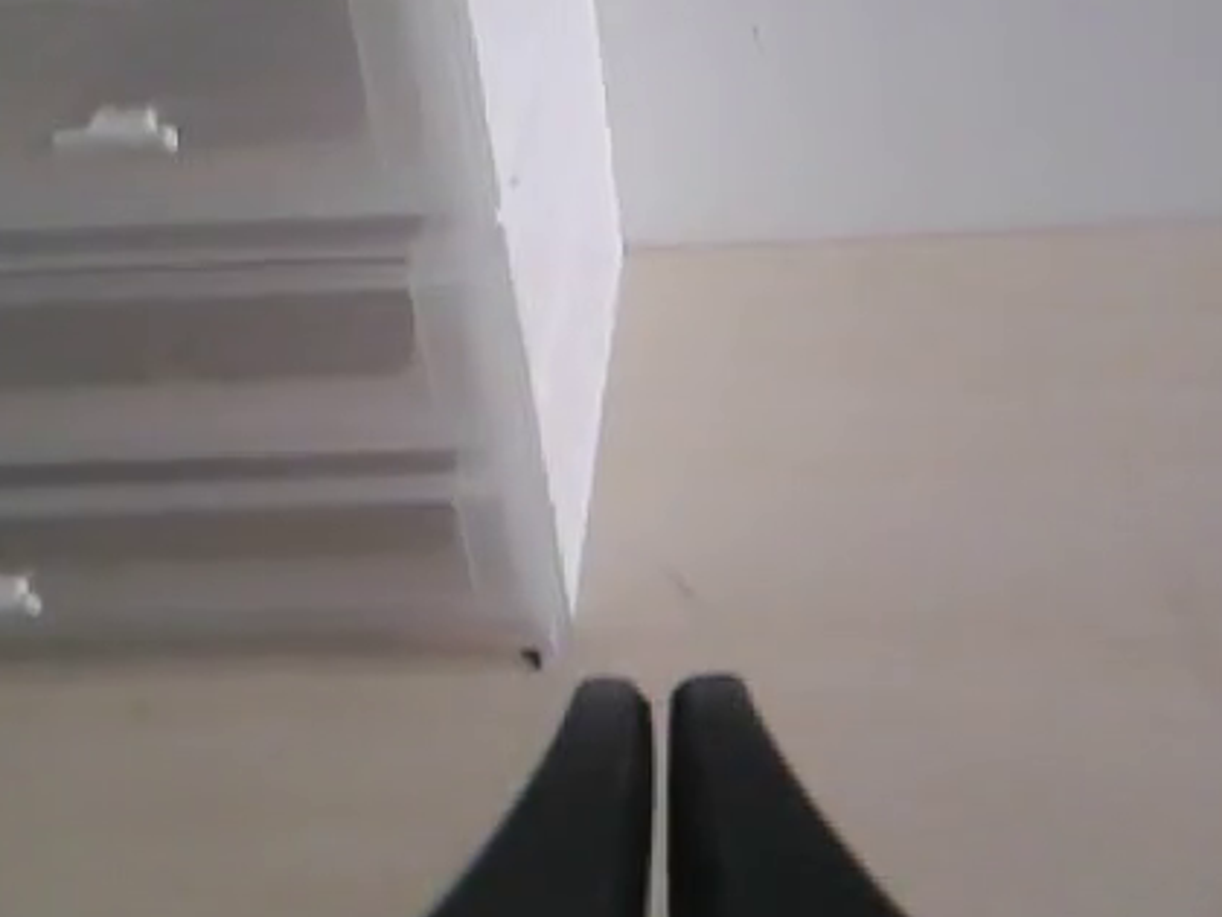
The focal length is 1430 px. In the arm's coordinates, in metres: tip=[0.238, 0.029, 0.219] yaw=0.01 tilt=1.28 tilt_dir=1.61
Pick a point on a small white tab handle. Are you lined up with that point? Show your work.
Small white tab handle: at (117, 126)
Going straight down, the gripper lands: below the image
Offset right in the image ≈ -0.143 m
Offset up in the image ≈ 0.252 m
Image right, in the arm's axes = (cos(yaw), sin(yaw)) = (cos(0.01), sin(0.01)) = (1.000, 0.010)
Image up, in the arm's axes = (-sin(yaw), cos(yaw)) = (-0.010, 1.000)
Move = offset right × image right + offset up × image up = -0.143 × (1.000, 0.010) + 0.252 × (-0.010, 1.000) = (-0.146, 0.251) m
Goal = tip + move = (0.238, 0.029) + (-0.146, 0.251) = (0.092, 0.280) m
Distance to move = √((-0.146)² + 0.251²) = 0.290 m
Lined up (within 0.02 m)? 0.290 ≥ 0.02, so no
